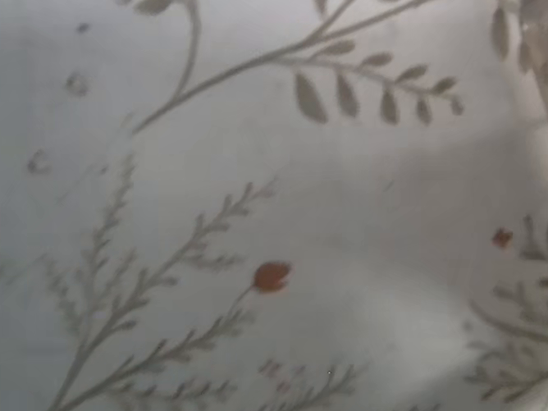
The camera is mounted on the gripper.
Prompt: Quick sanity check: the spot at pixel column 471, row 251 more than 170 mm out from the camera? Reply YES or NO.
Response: NO

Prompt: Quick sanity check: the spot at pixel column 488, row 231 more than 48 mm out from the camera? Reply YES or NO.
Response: YES

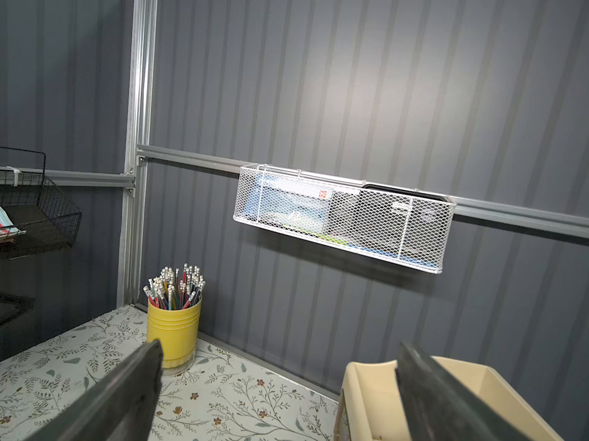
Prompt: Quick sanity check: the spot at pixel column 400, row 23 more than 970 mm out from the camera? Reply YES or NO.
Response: NO

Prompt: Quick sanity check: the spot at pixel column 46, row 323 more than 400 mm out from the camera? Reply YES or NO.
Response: YES

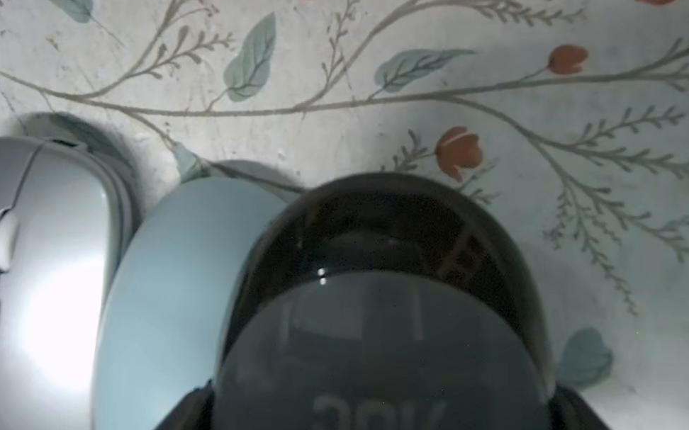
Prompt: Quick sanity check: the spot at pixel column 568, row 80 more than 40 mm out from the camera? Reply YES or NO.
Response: YES

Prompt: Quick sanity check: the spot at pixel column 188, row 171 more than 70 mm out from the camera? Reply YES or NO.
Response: YES

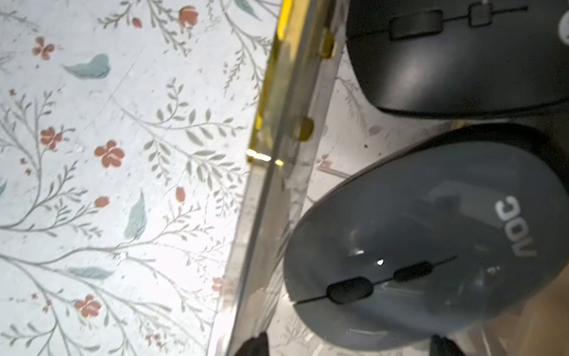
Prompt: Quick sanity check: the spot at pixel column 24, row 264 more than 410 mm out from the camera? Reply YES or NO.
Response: NO

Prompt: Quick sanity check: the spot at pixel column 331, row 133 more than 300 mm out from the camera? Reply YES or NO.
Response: NO

